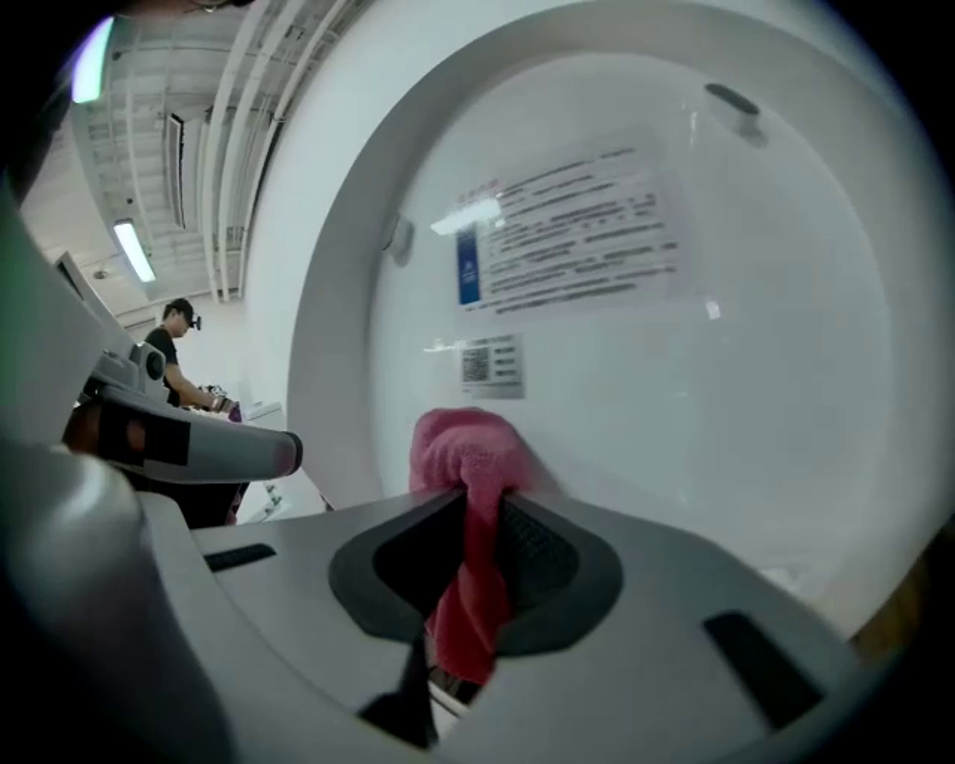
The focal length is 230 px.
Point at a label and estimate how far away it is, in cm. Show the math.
Pixel: (493, 364)
Edge pixels: (490, 338), (492, 398)
Size in the image = sqrt((492 - 490)^2 + (398 - 338)^2) = 60 px
Physical size: about 3.7 cm
Depth = focal length * physical size / size in the image = 230 * 3.7 / 60 = 14.2 cm
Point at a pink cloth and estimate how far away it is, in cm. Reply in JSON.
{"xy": [472, 449], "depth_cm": 10.8}
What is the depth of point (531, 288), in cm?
12.2
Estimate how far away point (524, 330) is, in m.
0.126
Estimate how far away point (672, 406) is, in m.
0.088
